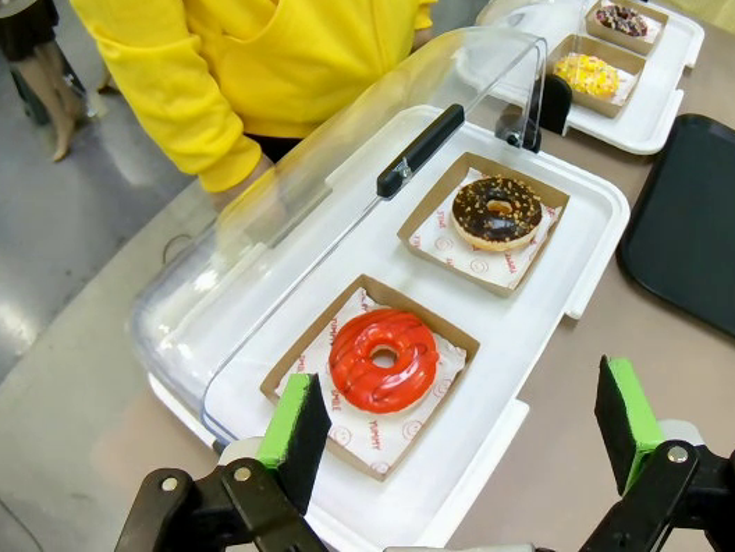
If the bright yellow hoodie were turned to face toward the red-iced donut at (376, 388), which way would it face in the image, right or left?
right
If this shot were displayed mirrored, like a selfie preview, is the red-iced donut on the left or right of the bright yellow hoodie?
left
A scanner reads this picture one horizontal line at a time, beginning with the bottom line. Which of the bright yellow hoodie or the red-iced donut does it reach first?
the red-iced donut
